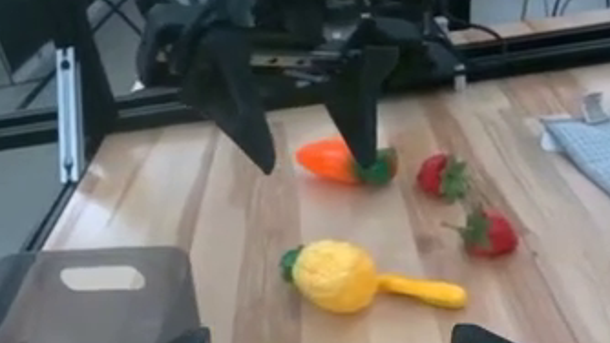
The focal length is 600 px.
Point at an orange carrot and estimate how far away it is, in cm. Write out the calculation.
Position in the image: (324, 159)
Opposite edges: (296, 151), (395, 171)
Size in the image = sqrt((395 - 296)**2 + (171 - 151)**2) = 101 px
Actual size ~ 9.2 cm
Depth = focal length * actual size / size in the image = 600 * 9.2 / 101 = 54.7 cm
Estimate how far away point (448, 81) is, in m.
0.657
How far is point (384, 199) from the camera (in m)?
0.501
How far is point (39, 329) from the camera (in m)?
0.389
